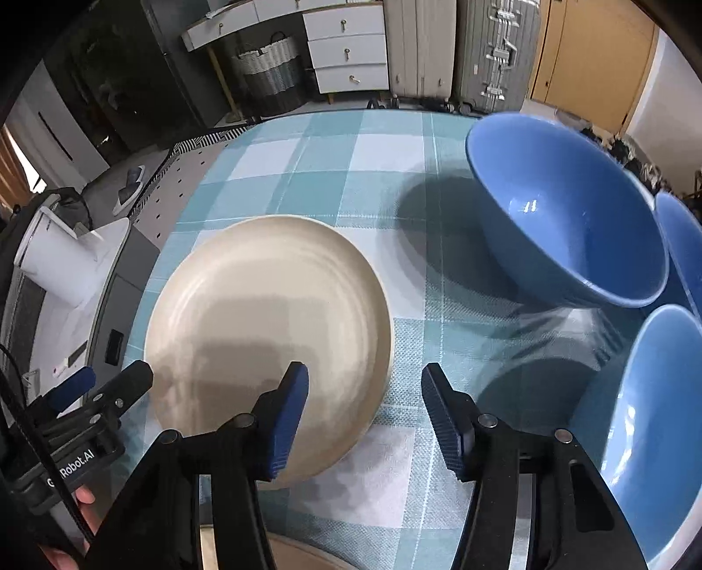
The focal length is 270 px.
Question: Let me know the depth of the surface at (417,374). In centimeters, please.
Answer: 16.7 cm

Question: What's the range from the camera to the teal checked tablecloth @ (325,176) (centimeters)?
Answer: 24.5 cm

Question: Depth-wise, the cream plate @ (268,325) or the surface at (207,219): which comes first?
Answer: the cream plate @ (268,325)

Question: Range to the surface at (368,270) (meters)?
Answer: 0.170 m

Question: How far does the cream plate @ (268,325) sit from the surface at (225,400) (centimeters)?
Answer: 6.4 cm

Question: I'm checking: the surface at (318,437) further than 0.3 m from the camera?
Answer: no

